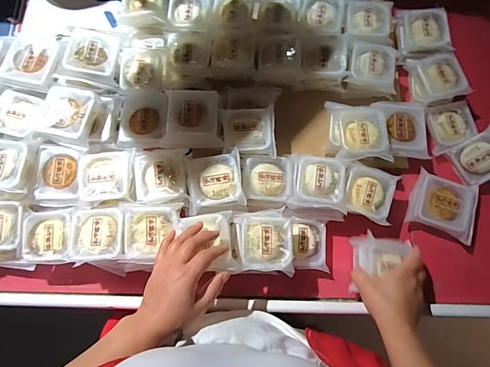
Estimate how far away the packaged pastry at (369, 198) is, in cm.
58.1
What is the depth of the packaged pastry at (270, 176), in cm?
57.3
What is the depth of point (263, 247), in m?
0.512
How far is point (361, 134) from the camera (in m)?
0.577
